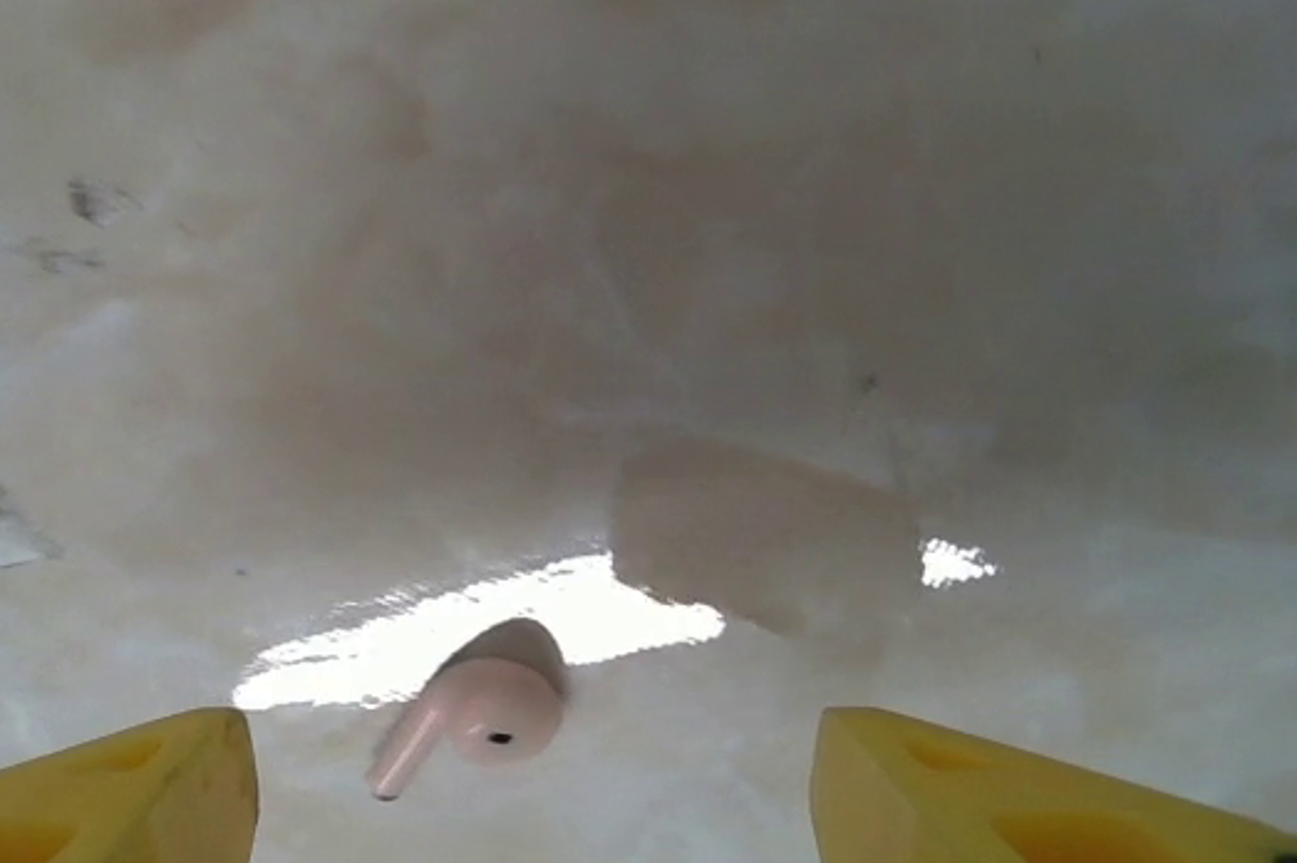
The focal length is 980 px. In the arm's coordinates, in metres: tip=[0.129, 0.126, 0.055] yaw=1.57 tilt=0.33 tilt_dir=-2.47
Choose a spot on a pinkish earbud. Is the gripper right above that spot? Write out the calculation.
Pinkish earbud: pixel (497, 710)
Where the gripper would land: (599, 577)
Error right in the image ≈ -0.014 m
Error up in the image ≈ -0.021 m
Image right, in the arm's axes = (cos(yaw), sin(yaw)) = (cos(1.57), sin(1.57)) = (0.001, 1.000)
Image up, in the arm's axes = (-sin(yaw), cos(yaw)) = (-1.000, 0.001)
Move = error right * image right + error up * image up = -0.014 * (0.001, 1.000) + (-0.021) * (-1.000, 0.001) = (0.021, -0.014) m
Goal = tip + move = (0.129, 0.126) + (0.021, -0.014) = (0.150, 0.112) m
Length of the move = sqrt(0.021^2 + (-0.014)^2) = 0.025 m
Lined up (within 0.02 m)? 0.025 >= 0.02, so no
